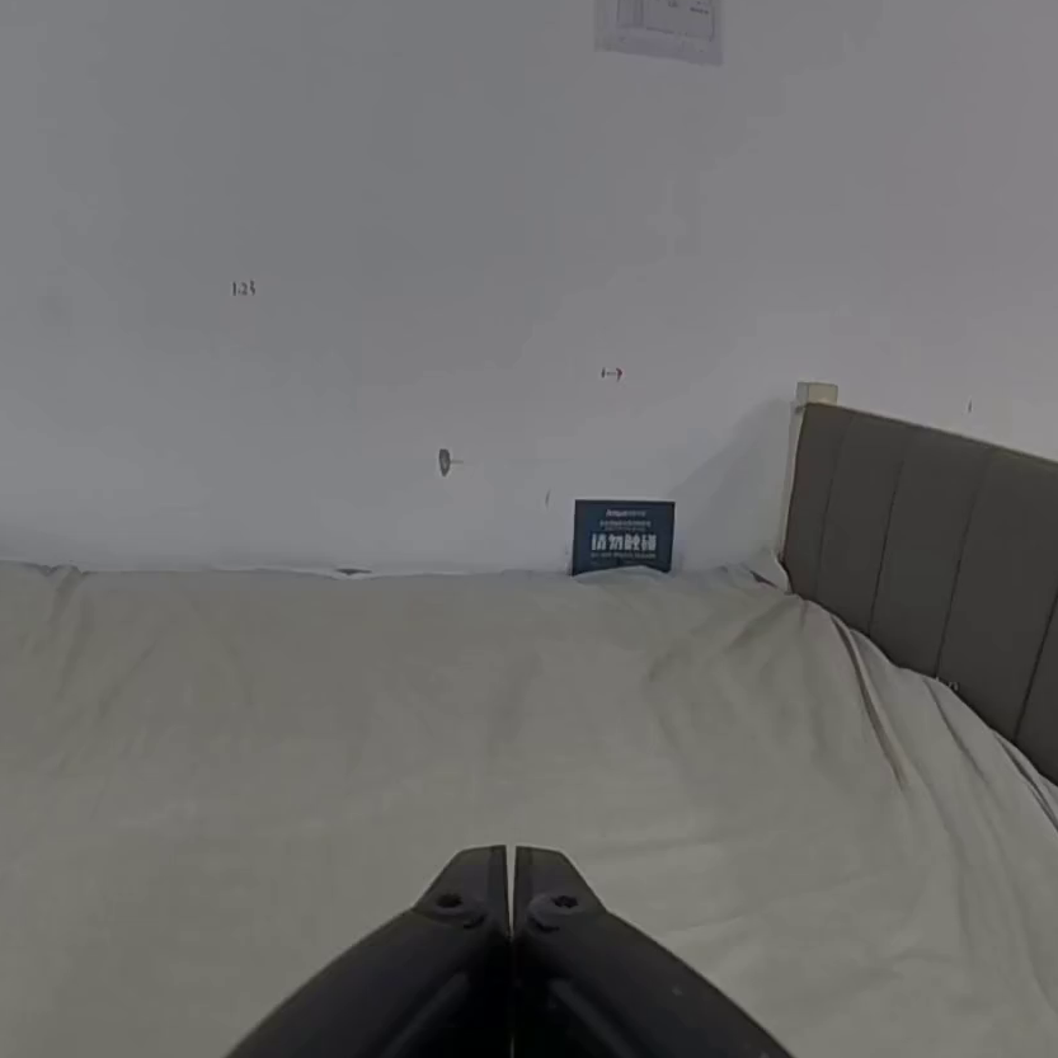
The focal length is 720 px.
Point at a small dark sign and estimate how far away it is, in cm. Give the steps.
Position in the image: (614, 530)
Edge pixels: (574, 537), (672, 537)
Size in pixels = 672 − 574 = 98 px
Physical size ≈ 17.5 cm
Distance = focal length × physical size / size in pixels = 720 × 17.5 / 98 = 128.6 cm
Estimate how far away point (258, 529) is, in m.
1.185
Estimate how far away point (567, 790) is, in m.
0.594
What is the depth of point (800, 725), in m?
0.687
